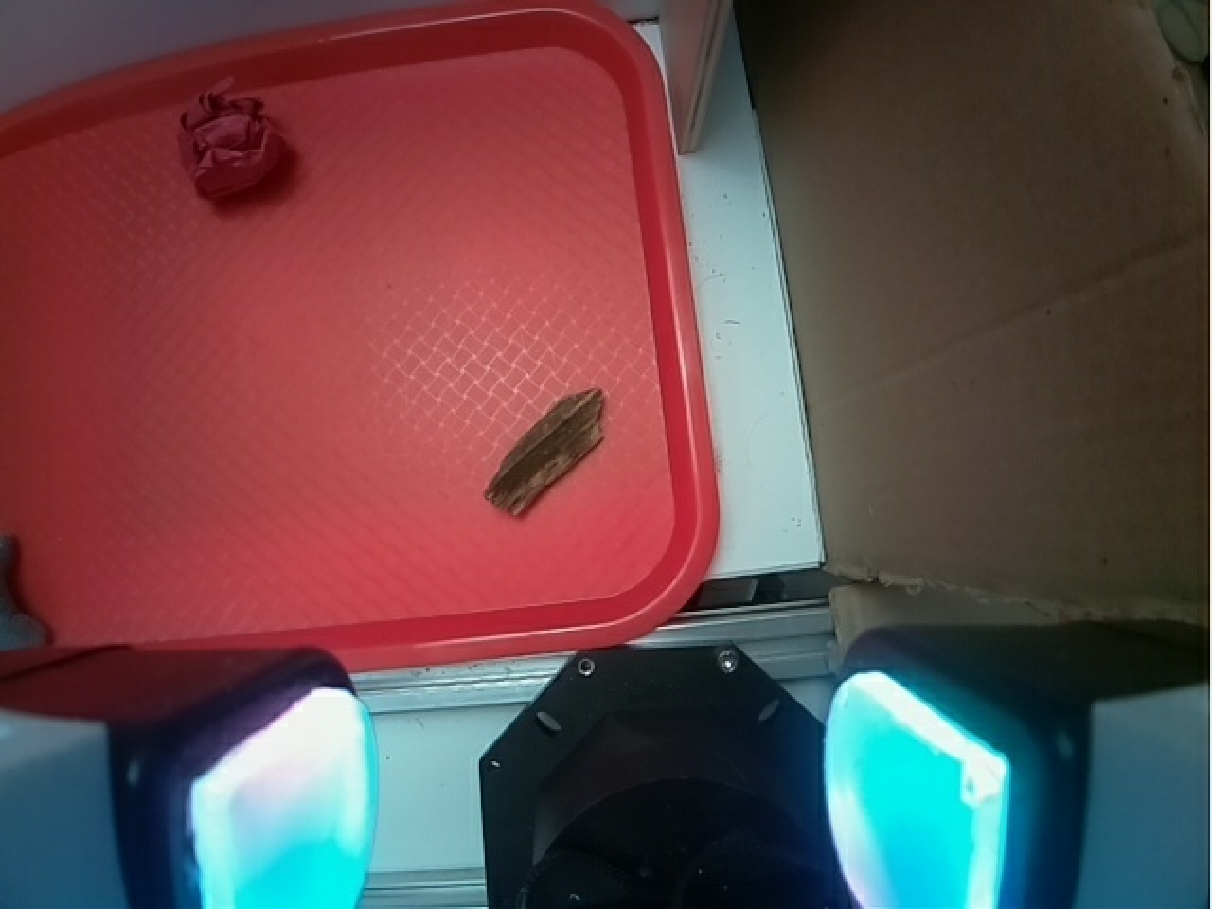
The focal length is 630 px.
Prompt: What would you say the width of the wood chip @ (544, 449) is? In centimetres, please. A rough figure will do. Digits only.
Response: 3

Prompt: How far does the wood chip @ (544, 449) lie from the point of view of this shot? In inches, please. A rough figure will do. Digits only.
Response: 11

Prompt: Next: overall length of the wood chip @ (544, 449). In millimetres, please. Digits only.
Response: 72

